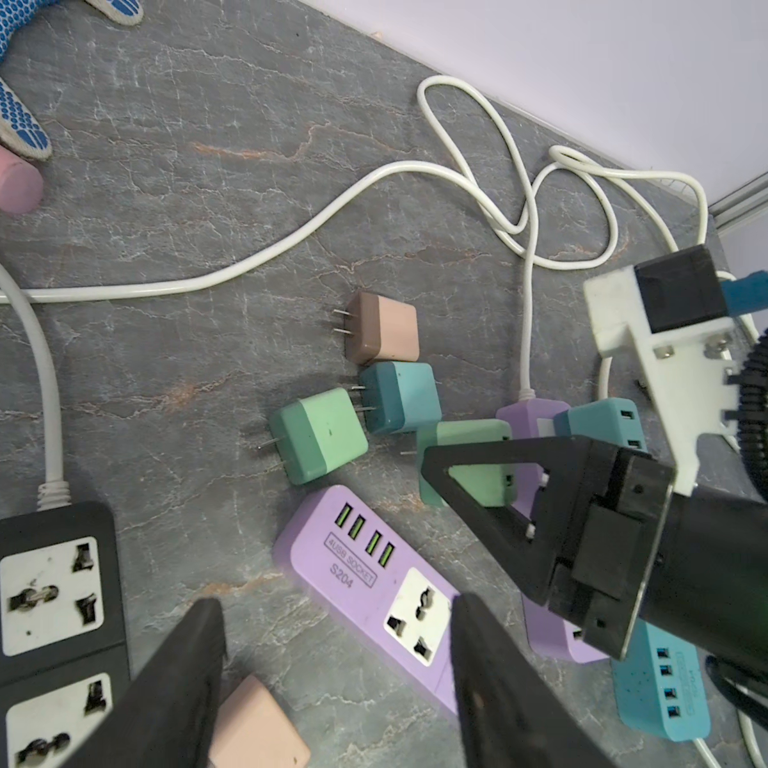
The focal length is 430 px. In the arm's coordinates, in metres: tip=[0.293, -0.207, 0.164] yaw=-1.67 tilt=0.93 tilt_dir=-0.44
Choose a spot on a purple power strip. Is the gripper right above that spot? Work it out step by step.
Purple power strip: pixel (340, 550)
Spot straight below the gripper: (202, 593)
Error right in the image: about 0.062 m
Error up in the image: about 0.018 m
Image right, in the arm's axes = (cos(yaw), sin(yaw)) = (cos(-1.67), sin(-1.67)) = (-0.099, -0.995)
Image up, in the arm's axes = (-sin(yaw), cos(yaw)) = (0.995, -0.099)
Move = error right * image right + error up * image up = 0.062 * (-0.099, -0.995) + 0.018 * (0.995, -0.099) = (0.012, -0.063) m
Goal = tip + move = (0.293, -0.207) + (0.012, -0.063) = (0.305, -0.270) m
Length of the move = sqrt(0.012^2 + (-0.063)^2) = 0.064 m
Lined up (within 0.02 m)? 0.064 >= 0.02, so no
